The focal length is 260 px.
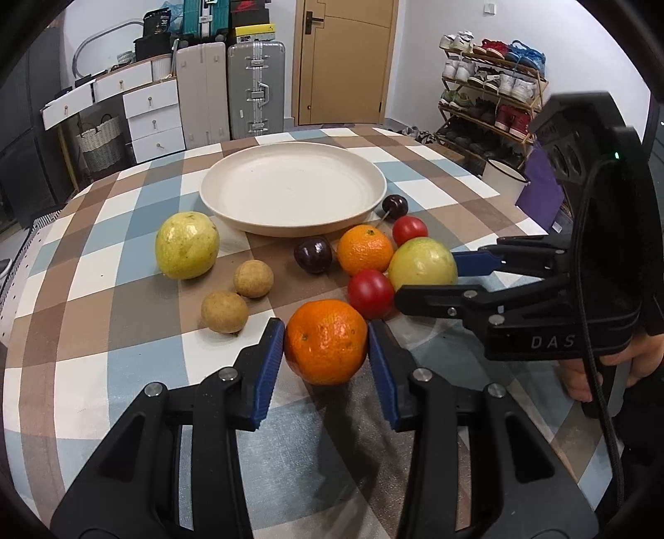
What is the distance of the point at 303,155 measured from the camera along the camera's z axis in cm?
33.0

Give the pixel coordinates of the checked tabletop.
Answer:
[103, 340]

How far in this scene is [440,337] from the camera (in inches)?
6.24

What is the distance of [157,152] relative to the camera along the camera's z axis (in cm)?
124.7

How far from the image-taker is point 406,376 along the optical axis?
79mm

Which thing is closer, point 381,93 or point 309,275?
point 309,275

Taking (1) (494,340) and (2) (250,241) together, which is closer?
(1) (494,340)

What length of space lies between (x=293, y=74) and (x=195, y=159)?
6.154 ft

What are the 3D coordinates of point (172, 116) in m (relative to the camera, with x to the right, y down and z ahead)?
(-0.906, -0.853, 1.145)

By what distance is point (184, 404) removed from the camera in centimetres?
6.5

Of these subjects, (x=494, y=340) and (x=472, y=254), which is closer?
(x=494, y=340)

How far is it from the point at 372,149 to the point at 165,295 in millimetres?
385

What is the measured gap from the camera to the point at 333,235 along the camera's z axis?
0.228 meters

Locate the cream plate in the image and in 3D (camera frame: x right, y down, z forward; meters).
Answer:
(292, 188), at (-0.036, -0.080, 0.279)

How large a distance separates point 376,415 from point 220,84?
1.638 meters

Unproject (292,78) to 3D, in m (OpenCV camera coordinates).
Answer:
(-0.260, -1.471, 1.686)

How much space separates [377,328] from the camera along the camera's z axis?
0.111m

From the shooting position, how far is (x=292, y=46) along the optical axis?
4.818ft

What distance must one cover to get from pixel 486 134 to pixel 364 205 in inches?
62.45
